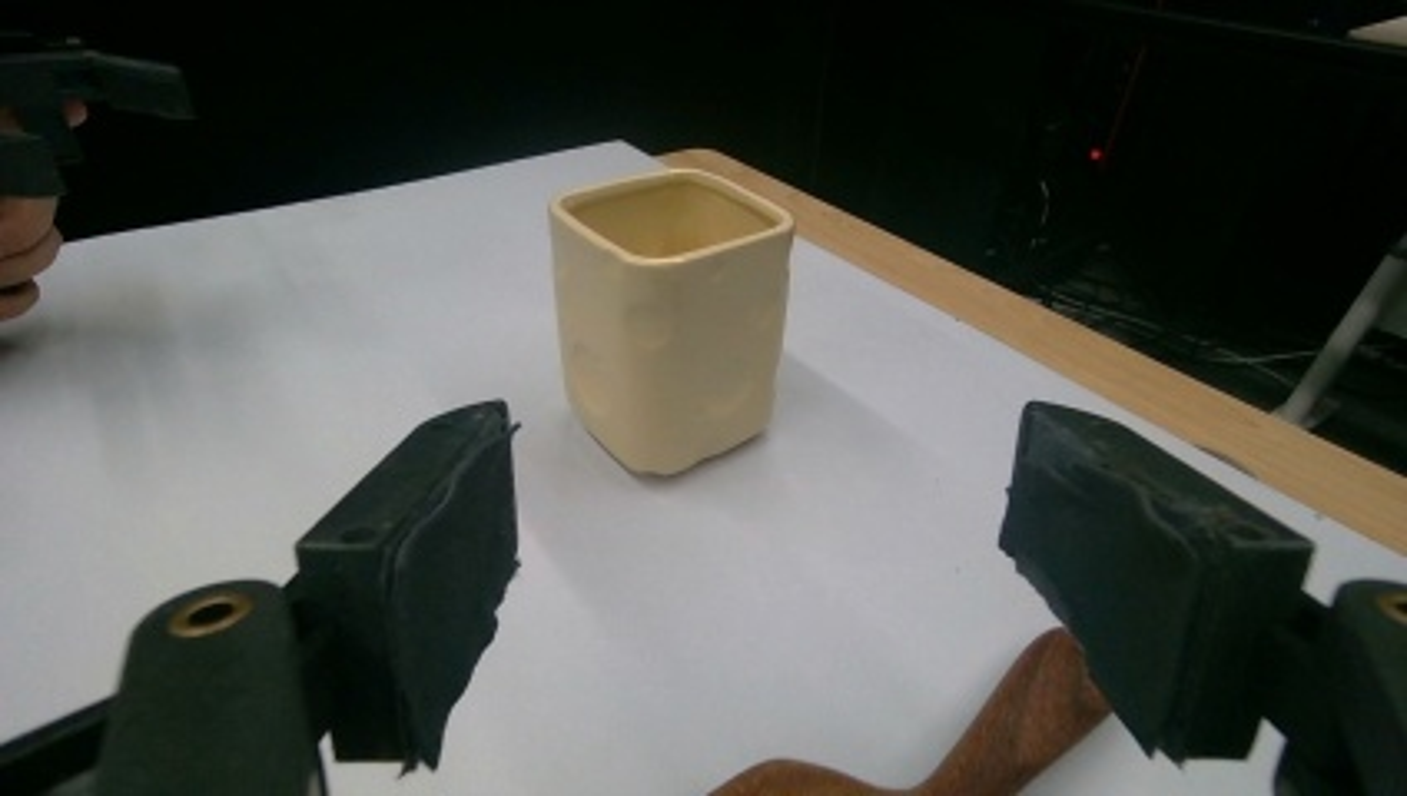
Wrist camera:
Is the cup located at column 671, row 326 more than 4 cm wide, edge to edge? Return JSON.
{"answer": true}
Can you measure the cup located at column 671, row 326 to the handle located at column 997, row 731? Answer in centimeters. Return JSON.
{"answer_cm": 17.0}
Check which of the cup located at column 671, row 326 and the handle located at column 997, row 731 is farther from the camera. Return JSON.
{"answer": "cup"}
